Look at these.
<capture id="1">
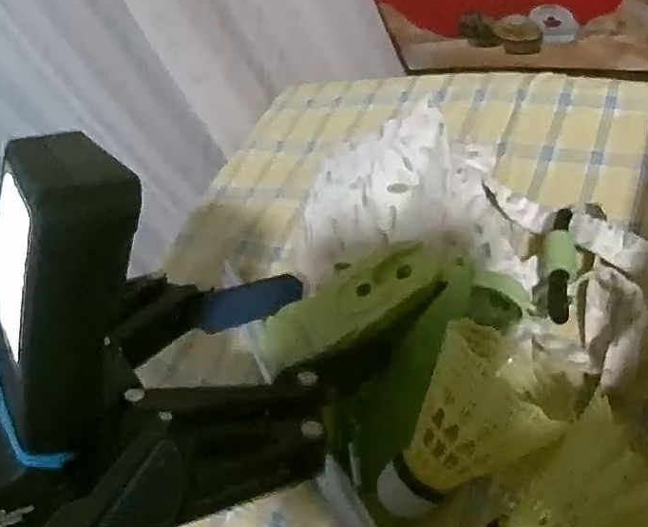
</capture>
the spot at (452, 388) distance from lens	19.7 cm
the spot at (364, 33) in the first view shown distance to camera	55.9 cm
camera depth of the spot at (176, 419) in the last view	18.5 cm
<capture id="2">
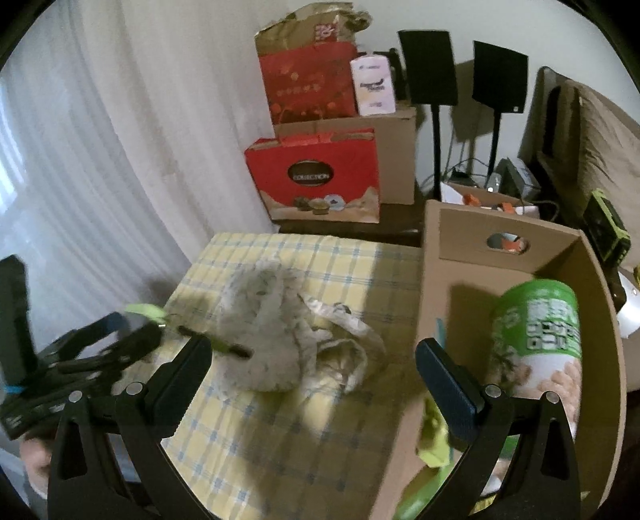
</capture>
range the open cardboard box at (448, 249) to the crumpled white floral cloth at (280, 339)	23.2 cm
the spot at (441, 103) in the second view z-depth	49.6 cm
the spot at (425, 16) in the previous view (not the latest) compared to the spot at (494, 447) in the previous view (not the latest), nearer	the spot at (494, 447) in the previous view (not the latest)
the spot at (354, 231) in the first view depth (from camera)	32.2 cm
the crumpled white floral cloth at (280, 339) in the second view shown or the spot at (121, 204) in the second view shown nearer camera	the crumpled white floral cloth at (280, 339) in the second view shown
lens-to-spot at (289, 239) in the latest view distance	38.8 cm
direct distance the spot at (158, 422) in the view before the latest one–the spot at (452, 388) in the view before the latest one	10.1 cm
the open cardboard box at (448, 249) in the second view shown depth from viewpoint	28.1 cm
